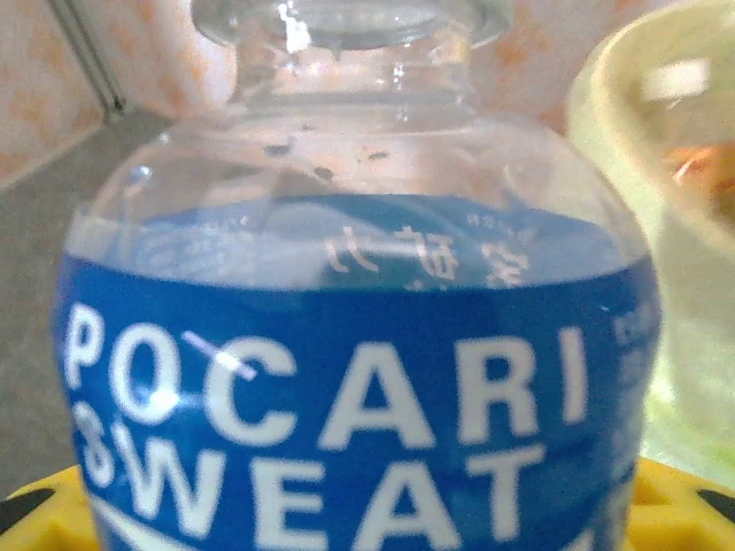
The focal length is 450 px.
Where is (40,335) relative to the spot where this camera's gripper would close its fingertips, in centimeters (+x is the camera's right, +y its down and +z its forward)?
(-34.1, 3.1, 36.3)

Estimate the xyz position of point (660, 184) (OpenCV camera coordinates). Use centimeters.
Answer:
(9.6, -2.9, 14.8)

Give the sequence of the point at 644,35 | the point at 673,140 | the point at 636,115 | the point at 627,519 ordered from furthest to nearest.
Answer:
the point at 673,140
the point at 636,115
the point at 644,35
the point at 627,519

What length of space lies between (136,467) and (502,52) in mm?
439

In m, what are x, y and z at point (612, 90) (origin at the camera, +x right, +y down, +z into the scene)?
(0.134, -0.101, 0.248)

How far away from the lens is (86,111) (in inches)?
29.26

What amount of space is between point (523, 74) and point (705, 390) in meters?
0.35

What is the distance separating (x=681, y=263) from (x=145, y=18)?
70.9cm

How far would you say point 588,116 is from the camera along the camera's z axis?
18.1cm

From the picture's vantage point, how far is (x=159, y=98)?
27.99 inches

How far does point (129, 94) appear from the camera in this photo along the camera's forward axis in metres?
0.74

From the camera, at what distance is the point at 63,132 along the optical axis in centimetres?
72.6

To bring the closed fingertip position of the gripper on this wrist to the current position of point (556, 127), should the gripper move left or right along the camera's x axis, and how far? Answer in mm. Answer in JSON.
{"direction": "right", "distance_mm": 173}

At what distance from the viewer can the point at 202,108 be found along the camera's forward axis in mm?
673

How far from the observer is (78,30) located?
666 mm

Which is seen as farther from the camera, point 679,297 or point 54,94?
point 54,94

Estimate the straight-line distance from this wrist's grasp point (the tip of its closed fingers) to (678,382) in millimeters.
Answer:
109

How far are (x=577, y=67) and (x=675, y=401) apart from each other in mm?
324

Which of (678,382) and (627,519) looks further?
(678,382)

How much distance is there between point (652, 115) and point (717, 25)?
0.05m

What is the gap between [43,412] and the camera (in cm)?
40.6

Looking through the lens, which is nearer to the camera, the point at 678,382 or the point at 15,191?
the point at 678,382

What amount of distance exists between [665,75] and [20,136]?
82.3 cm

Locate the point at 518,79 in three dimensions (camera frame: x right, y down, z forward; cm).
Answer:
(13.4, -17.6, 40.8)

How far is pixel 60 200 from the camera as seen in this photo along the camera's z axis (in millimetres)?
583

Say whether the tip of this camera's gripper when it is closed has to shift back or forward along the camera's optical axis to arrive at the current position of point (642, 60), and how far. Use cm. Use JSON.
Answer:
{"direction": "forward", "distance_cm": 15.6}

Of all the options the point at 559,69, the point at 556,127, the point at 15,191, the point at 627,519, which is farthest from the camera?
the point at 15,191
